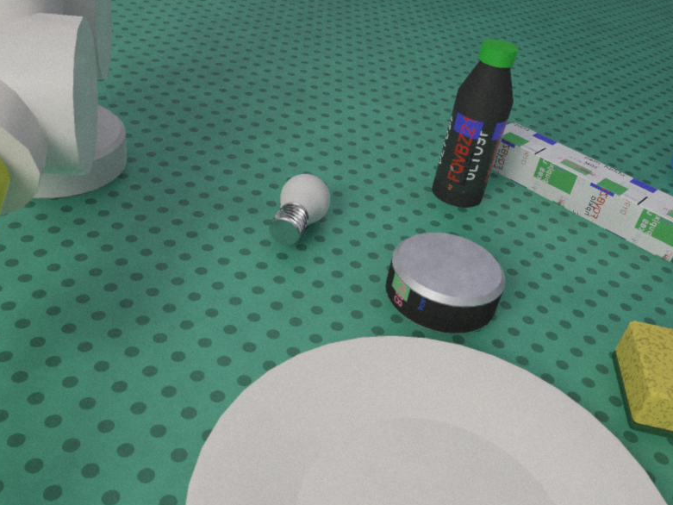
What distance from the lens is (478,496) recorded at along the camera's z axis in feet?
1.216

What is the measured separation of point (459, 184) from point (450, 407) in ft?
0.832

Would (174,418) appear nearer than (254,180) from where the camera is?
Yes

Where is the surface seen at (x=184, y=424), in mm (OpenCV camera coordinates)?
(-88, 100, 386)

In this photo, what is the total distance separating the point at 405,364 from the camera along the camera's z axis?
429 millimetres

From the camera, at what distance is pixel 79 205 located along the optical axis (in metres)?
0.541

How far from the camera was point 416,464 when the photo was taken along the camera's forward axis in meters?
0.382

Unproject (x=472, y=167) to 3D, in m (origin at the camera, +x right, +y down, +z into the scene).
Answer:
(0.122, -0.076, 0.598)

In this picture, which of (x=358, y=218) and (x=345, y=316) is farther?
(x=358, y=218)

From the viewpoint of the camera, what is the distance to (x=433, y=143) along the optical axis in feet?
2.367

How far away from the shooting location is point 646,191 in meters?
0.619

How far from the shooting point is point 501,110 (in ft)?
1.861

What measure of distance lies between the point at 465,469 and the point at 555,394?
82 mm

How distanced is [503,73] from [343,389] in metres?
0.308

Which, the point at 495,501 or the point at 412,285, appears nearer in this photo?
the point at 495,501

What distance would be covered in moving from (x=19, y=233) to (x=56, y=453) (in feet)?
0.680

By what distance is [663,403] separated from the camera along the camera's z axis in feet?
1.356

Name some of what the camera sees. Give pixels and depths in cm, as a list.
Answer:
- can (445, 283): 47.0 cm
- bottle (476, 127): 57.4 cm
- bulb (299, 208): 52.5 cm
